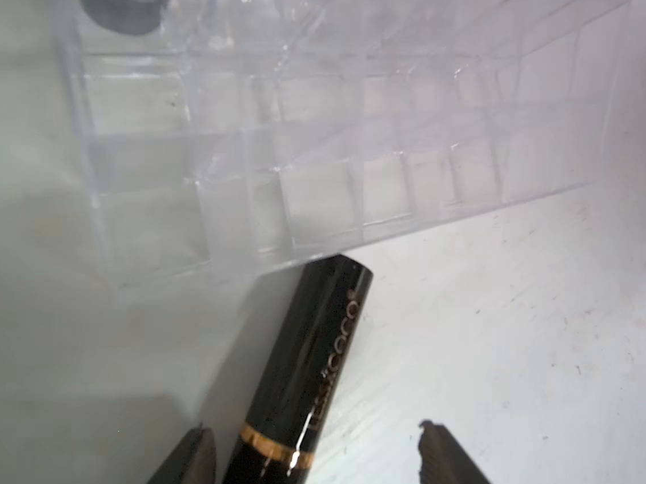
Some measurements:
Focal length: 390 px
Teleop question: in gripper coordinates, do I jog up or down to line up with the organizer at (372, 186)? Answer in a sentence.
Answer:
In the gripper's frame, the vertical direction toward the organizer at (372, 186) is up.
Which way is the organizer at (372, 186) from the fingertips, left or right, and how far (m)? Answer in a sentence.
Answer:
The off-center distance of the organizer at (372, 186) from the gripper centerline is 0.017 m to the right.
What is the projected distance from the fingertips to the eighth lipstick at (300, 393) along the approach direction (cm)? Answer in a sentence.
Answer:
Projected onto the approach axis, the distance from the fingertips to the eighth lipstick at (300, 393) comes to 0.8 cm.
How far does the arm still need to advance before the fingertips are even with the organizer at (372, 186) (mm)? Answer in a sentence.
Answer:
Only counting the approach direction, the organizer at (372, 186) is forward of the fingertip plane by 57 mm.
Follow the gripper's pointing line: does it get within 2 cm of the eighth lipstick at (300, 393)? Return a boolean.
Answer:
True
